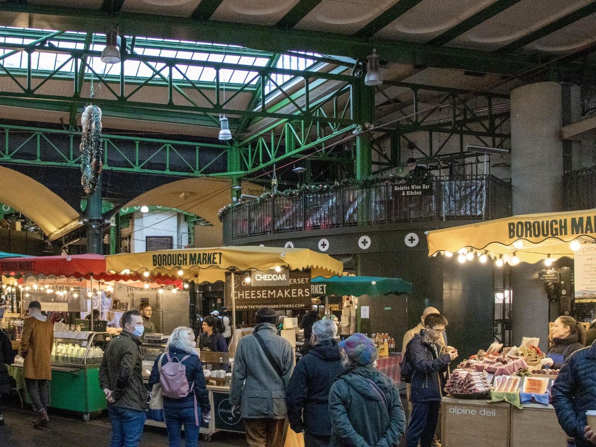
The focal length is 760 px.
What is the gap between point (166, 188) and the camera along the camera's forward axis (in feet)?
97.7

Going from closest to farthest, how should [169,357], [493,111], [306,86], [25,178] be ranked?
[169,357], [306,86], [493,111], [25,178]

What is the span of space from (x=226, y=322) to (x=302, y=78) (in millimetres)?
7637

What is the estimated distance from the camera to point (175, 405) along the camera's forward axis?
7.29 metres

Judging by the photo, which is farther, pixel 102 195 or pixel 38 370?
pixel 102 195

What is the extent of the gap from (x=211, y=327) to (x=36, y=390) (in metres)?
3.19

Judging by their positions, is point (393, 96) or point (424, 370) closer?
point (424, 370)

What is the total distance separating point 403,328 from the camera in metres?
18.4

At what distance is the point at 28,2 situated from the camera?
14020mm

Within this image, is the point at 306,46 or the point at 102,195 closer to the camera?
the point at 306,46

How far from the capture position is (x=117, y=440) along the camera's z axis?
766 cm

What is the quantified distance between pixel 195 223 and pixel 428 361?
31263 mm

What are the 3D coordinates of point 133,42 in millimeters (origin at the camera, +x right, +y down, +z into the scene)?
(-3881, -4285, 17807)

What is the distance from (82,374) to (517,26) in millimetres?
10882

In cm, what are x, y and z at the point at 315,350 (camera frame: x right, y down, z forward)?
(14, 104, 620)

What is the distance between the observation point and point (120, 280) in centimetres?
1486

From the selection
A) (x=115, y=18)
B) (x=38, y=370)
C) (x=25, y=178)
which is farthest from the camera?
(x=25, y=178)

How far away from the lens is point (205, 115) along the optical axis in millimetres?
27147

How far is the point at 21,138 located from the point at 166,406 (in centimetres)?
2153

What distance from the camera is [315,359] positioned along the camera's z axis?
6.16 metres

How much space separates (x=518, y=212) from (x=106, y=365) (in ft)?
40.0

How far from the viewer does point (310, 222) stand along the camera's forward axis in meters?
19.9

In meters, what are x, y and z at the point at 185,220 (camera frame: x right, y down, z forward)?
(-5.89, -0.16, 39.34)
